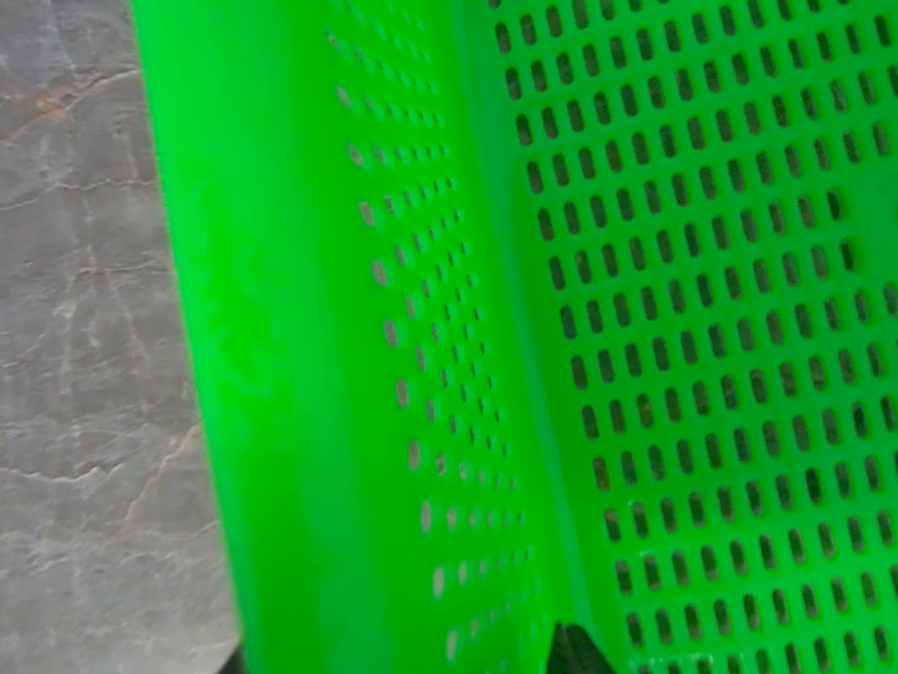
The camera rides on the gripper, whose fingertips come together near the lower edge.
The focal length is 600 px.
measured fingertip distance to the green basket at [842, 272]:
13cm
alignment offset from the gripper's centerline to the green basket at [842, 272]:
right 10cm and up 3cm
